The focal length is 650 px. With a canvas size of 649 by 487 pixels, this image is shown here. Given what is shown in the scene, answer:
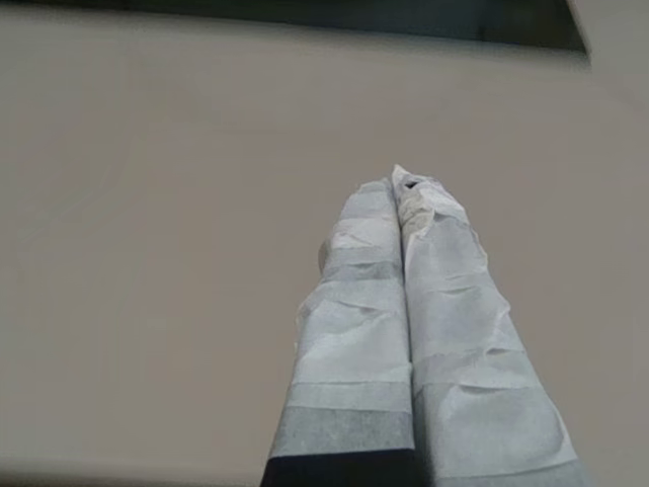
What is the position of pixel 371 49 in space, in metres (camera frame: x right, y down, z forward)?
(0.028, -0.118, 0.392)

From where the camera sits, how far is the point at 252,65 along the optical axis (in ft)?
1.235

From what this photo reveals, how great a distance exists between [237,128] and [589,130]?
0.194 metres

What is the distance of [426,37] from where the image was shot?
402 millimetres

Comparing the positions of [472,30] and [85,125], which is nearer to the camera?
[85,125]

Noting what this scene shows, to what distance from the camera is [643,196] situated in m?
0.327

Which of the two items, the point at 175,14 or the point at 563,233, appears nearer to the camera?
the point at 563,233

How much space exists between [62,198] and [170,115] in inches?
2.89

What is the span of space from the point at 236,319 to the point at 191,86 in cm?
15.4

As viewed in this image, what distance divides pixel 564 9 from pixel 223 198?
0.278 meters

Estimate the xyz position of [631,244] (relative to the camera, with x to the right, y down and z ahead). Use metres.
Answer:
(0.146, 0.001, 0.306)

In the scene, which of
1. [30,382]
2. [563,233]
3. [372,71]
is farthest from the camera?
[372,71]

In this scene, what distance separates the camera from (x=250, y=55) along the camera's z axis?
1.252 ft

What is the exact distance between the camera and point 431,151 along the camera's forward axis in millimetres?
339

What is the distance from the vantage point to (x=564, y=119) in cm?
36.2

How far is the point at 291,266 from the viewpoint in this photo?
0.288 meters

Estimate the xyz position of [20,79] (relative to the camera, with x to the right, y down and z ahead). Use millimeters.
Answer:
(-166, -90, 357)

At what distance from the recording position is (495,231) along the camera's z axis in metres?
0.307

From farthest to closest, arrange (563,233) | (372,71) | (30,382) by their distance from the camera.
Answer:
(372,71), (563,233), (30,382)

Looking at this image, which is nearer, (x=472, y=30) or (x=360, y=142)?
(x=360, y=142)

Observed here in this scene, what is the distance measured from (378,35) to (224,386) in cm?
24.6

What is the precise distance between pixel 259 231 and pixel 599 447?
0.167 metres

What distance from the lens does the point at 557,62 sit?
1.293ft
